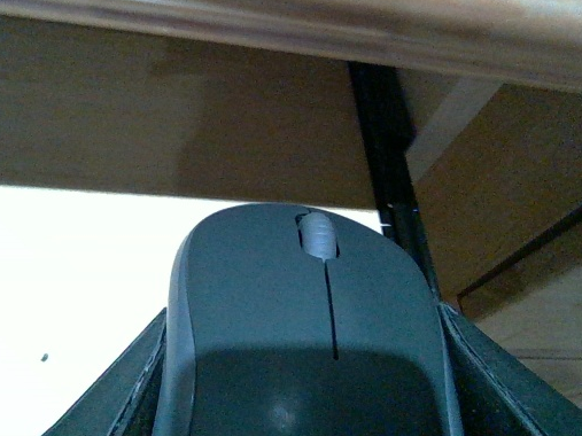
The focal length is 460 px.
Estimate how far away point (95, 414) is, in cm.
6.8
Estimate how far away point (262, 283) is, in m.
0.08
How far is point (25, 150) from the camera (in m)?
0.15
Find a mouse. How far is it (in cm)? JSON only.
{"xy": [307, 382], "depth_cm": 7.2}
